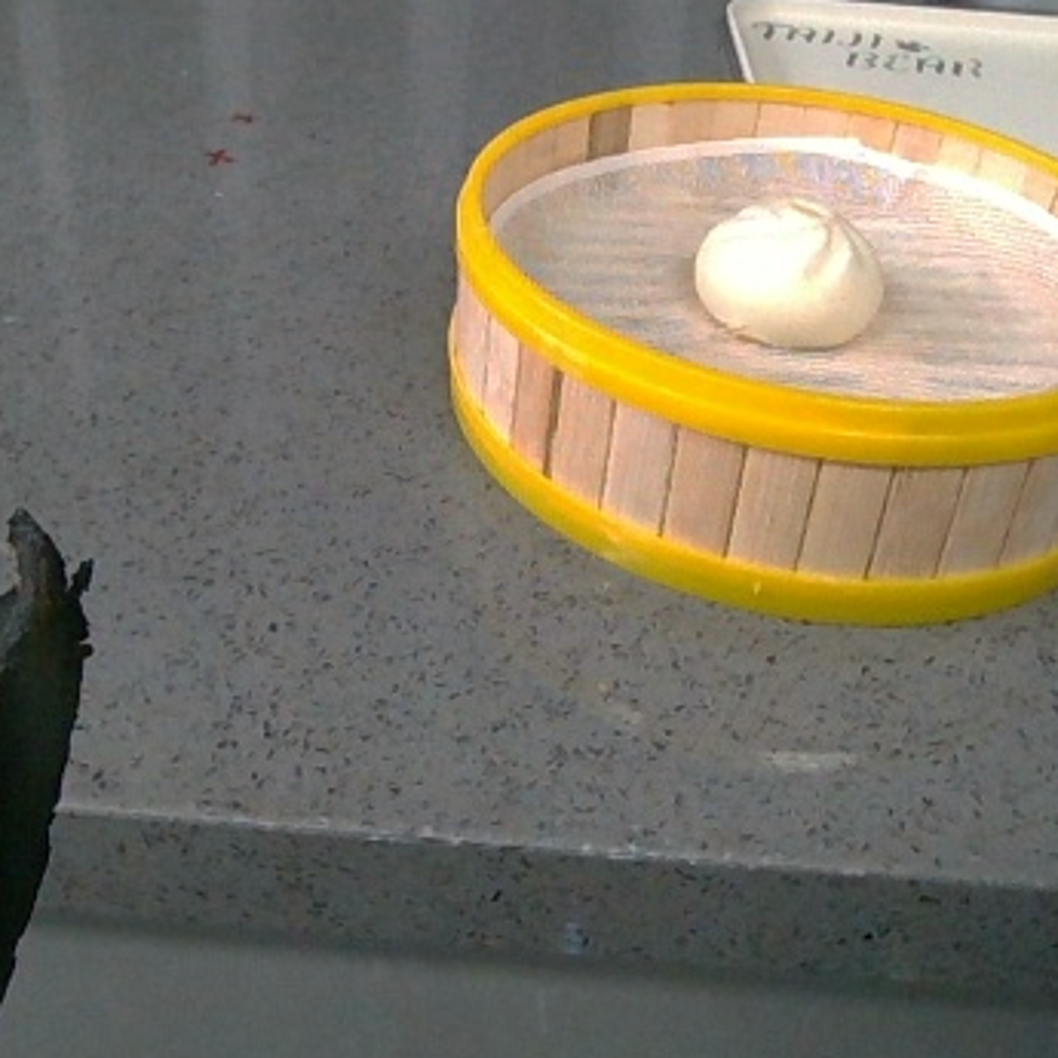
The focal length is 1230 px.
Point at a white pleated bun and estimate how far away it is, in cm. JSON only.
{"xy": [789, 268], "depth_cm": 36.4}
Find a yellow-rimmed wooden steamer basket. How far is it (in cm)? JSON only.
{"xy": [814, 492], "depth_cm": 29.5}
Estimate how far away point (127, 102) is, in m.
0.599
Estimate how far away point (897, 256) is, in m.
0.432
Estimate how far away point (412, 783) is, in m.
0.267
